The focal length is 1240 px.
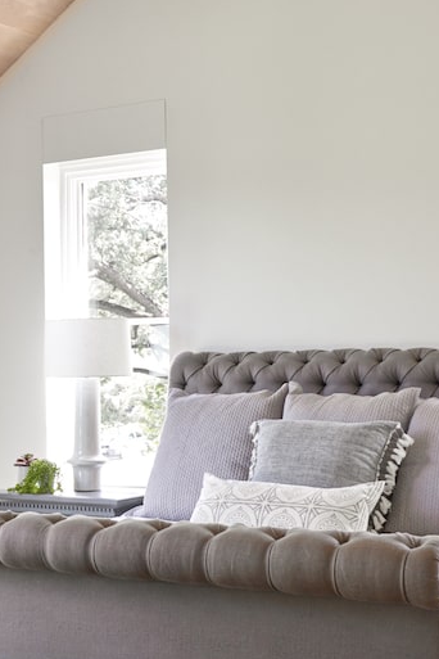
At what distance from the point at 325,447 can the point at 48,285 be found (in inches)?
88.9

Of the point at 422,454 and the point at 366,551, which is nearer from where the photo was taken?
the point at 366,551

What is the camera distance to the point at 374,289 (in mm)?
5108

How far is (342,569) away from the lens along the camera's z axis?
2.61 m

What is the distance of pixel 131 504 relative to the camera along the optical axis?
508 centimetres

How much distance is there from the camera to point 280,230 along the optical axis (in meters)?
5.33

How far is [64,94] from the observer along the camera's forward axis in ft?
19.3

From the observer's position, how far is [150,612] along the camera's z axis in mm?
2983

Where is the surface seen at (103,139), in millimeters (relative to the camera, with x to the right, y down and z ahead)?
(-541, -879, 5773)

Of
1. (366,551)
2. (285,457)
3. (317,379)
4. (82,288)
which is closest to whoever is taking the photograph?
(366,551)

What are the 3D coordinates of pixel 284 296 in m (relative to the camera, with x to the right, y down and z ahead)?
(0.27, -0.14, 5.30)

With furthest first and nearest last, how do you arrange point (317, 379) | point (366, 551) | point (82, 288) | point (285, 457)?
point (82, 288) > point (317, 379) > point (285, 457) > point (366, 551)

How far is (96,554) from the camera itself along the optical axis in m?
2.96

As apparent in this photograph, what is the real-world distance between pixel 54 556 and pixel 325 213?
2.57 metres

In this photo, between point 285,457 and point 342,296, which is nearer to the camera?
point 285,457

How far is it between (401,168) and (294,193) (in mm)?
472

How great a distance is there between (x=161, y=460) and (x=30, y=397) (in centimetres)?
142

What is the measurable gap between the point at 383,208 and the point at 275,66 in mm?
802

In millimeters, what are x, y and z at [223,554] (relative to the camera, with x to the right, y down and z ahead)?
(10, 502, 2766)

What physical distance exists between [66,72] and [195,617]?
11.8 ft

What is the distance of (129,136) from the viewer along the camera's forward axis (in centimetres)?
570

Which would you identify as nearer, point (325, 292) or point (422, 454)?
point (422, 454)

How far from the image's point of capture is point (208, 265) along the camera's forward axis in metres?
5.48
